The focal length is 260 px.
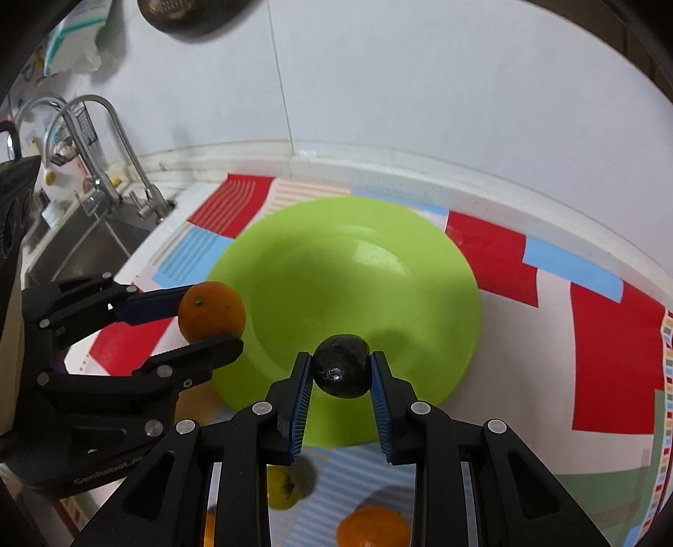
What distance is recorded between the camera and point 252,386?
15.3 cm

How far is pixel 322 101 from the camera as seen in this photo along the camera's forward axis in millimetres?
209

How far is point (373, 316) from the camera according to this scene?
0.187 m

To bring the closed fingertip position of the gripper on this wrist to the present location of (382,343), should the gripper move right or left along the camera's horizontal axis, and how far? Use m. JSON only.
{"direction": "right", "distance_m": 0.028}

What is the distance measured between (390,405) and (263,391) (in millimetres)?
104

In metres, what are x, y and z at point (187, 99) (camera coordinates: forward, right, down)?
(0.243, -0.216, -0.268)

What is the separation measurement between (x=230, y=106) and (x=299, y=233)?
20.2cm

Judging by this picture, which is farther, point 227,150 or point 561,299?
point 227,150

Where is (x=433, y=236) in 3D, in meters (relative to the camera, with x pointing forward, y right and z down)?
(0.211, 0.081, -0.046)

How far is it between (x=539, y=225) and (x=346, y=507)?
11.28 inches

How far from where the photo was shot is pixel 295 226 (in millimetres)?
236

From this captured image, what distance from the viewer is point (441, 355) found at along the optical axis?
0.509ft

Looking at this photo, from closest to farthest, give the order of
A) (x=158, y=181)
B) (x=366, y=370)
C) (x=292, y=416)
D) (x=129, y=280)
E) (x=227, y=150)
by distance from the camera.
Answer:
(x=292, y=416) < (x=366, y=370) < (x=129, y=280) < (x=227, y=150) < (x=158, y=181)

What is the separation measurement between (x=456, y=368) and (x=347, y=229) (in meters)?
0.153

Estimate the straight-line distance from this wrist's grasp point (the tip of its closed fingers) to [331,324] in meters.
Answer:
0.059

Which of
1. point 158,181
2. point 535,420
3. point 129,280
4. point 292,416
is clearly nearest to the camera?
point 292,416

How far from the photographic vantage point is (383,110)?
7.75 inches

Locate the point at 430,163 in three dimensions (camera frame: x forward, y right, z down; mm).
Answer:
(221, 88, -123)

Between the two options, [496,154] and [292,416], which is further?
[496,154]

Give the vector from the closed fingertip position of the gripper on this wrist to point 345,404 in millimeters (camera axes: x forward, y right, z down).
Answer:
(16, 2, 33)

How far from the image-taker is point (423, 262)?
7.99 inches

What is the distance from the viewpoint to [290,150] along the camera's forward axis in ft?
0.896

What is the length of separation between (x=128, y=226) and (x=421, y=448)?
1.740 feet

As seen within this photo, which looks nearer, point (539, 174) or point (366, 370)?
point (366, 370)

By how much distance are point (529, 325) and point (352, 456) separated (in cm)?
17.2

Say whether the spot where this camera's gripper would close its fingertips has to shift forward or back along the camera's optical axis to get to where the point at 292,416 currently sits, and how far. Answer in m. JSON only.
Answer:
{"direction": "back", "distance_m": 0.055}

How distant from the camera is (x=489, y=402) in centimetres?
14.6
